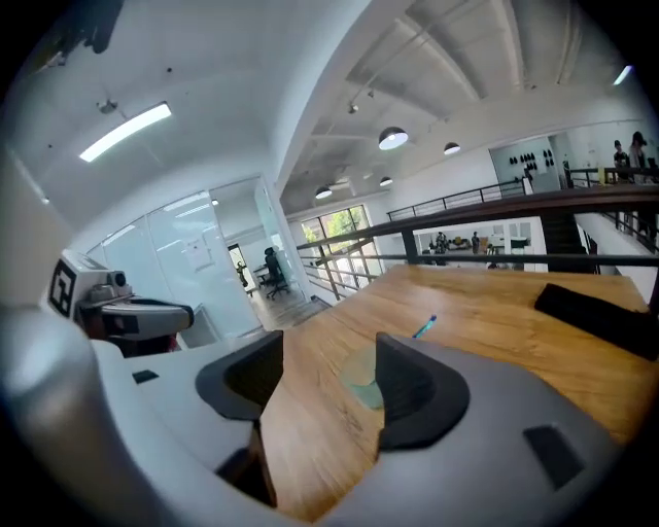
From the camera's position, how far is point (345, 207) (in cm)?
601.4

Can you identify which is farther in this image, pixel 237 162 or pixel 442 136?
pixel 442 136

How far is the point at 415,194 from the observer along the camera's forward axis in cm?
564.9

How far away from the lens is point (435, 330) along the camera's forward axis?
0.324 metres

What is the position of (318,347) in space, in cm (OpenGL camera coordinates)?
(-3.5, -25.7, -42.2)

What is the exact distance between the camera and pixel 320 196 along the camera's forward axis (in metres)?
4.338

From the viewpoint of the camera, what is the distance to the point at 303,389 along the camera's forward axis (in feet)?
0.953

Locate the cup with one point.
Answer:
[359, 376]

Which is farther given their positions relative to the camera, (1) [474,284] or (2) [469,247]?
(2) [469,247]

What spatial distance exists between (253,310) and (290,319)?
0.629 m

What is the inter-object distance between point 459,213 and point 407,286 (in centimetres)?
42.5

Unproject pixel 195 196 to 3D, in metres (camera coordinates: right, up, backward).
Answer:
(-2.050, 0.971, -1.815)

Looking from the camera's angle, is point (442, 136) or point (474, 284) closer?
point (474, 284)

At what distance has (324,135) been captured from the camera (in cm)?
314.8

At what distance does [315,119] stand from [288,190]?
13.362ft

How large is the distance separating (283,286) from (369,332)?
11.575ft

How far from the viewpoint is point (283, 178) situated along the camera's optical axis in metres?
2.265

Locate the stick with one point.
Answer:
[424,326]

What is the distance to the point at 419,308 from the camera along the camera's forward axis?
0.426m
